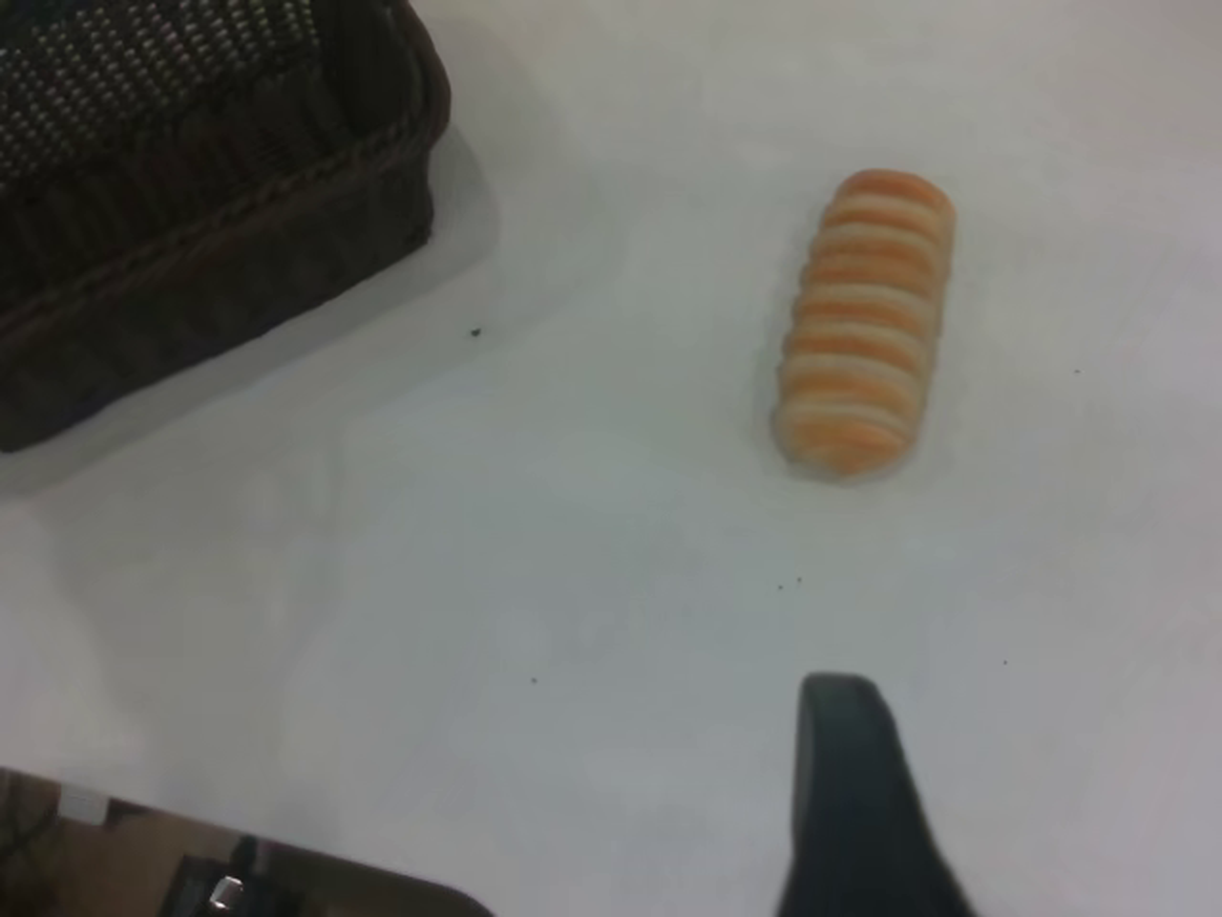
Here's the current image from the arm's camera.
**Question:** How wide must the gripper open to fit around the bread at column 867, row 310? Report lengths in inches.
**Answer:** About 2.4 inches

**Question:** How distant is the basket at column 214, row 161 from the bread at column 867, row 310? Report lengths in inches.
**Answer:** About 13.2 inches

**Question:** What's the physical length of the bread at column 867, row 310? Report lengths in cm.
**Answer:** About 14.0 centimeters

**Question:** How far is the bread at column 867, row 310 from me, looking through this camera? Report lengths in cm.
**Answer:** About 49.2 centimeters

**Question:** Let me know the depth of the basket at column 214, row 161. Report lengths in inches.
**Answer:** About 23.4 inches

